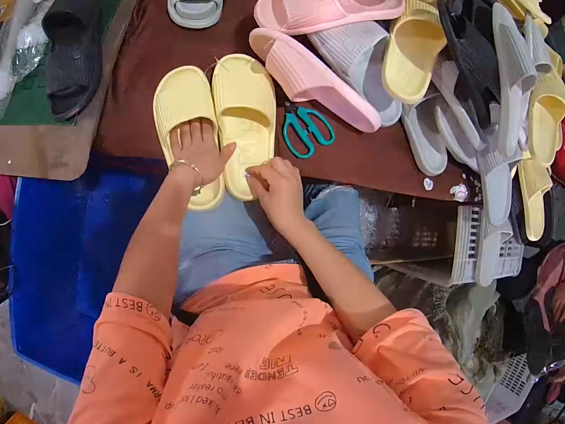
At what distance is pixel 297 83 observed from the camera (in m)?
0.39

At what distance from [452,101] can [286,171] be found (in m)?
0.36

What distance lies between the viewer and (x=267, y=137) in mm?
463

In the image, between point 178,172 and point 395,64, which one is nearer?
point 178,172

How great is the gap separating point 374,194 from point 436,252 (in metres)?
0.42

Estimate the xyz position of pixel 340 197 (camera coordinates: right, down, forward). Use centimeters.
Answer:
(12.2, -3.1, 58.4)

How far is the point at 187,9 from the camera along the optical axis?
41.2 cm

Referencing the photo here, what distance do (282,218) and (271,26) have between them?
305 millimetres

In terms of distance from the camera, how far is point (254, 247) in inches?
18.93

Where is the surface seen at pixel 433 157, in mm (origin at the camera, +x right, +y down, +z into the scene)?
(317, -112, 520)

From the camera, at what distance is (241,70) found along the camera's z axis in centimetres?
43.7

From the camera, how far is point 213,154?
41.9cm

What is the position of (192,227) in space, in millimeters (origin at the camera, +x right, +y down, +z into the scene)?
(-148, 25, 448)

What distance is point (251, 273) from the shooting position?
41.5 cm

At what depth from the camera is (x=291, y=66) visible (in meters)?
0.39

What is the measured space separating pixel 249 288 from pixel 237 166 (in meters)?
0.20

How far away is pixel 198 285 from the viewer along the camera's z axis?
1.339ft

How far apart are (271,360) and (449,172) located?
53.6cm

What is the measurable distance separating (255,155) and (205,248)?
174 millimetres

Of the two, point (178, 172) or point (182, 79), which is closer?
point (178, 172)
